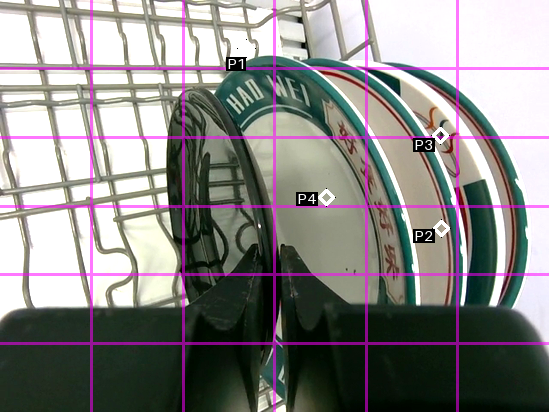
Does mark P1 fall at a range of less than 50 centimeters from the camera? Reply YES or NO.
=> YES
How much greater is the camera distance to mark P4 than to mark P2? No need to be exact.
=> roughly 3 centimeters
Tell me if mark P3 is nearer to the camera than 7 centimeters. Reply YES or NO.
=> NO
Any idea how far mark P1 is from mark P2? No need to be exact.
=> roughly 26 centimeters
